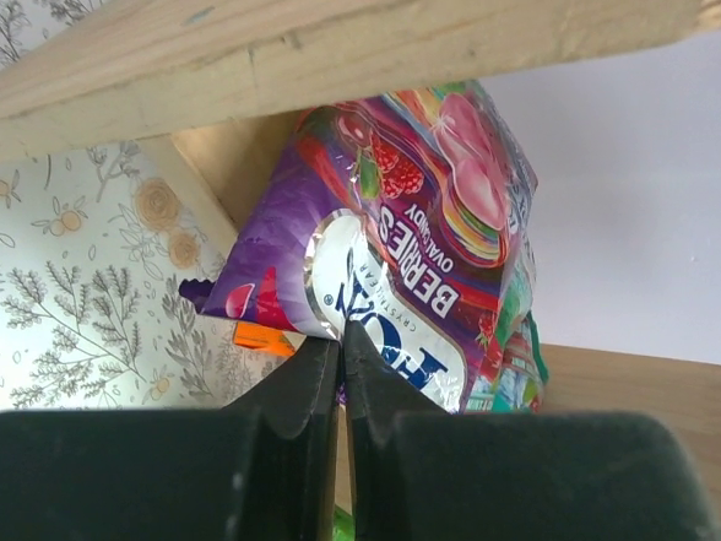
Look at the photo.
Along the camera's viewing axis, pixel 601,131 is 43.1 centimetres out.
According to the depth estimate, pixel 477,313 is 17.9 centimetres from the camera.
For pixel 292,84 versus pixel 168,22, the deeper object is pixel 168,22.
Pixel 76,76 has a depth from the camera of 13.6 centimetres.
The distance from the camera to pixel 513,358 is 31.7 centimetres.
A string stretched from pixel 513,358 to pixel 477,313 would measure 15.4 centimetres.
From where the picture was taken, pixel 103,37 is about 17.8 centimetres away.
